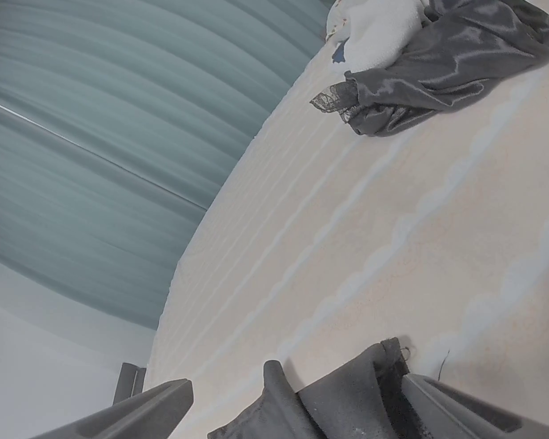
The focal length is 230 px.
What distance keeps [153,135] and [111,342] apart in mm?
1991

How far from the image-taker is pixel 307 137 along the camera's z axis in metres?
0.427

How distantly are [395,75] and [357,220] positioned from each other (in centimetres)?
14.1

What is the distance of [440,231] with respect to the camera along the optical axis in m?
0.123

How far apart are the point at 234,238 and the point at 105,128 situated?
141.5 centimetres

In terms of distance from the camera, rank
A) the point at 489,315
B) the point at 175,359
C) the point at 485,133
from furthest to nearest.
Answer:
the point at 175,359
the point at 485,133
the point at 489,315

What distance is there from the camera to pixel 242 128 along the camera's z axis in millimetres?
1430

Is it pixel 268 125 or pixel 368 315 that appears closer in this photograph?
pixel 368 315

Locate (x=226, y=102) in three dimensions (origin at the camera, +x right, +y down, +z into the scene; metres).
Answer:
(-0.292, -0.707, 1.345)

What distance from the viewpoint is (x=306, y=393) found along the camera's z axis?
0.118 meters

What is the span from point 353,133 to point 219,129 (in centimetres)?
129.3

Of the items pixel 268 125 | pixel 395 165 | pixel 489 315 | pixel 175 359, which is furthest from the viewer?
pixel 268 125

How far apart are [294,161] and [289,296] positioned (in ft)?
0.882

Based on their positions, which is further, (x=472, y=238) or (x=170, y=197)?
(x=170, y=197)

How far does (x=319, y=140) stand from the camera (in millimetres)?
367

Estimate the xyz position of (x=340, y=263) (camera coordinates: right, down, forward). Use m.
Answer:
(0.055, 0.036, 0.186)

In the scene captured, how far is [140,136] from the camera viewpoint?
135.2 centimetres

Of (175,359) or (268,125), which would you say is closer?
(175,359)

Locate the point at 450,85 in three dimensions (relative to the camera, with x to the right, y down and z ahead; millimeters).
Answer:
(140, -119, 151)

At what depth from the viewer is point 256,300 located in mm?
277

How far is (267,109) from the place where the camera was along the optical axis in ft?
4.587

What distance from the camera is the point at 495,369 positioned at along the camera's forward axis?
0.060 meters

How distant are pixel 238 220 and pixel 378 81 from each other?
0.432 meters
